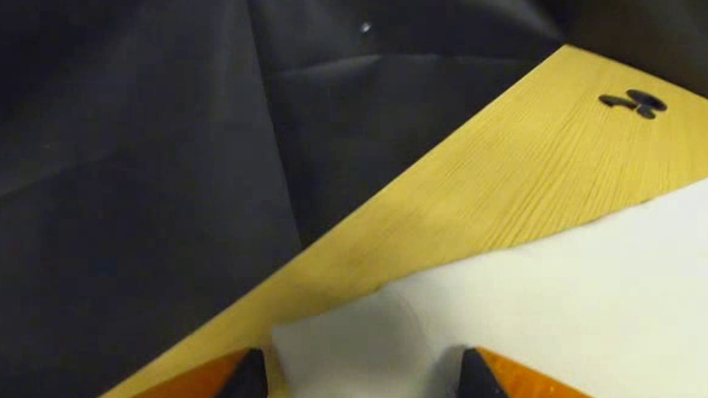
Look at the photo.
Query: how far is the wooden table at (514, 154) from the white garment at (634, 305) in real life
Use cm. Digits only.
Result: 15.1
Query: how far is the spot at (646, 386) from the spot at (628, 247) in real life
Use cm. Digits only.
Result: 9.5
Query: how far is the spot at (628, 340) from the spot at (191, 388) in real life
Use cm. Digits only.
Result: 18.3
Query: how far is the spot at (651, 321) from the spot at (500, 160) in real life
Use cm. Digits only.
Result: 16.0
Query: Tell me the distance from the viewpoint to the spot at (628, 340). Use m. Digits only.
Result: 0.135
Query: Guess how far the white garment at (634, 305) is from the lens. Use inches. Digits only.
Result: 5.9
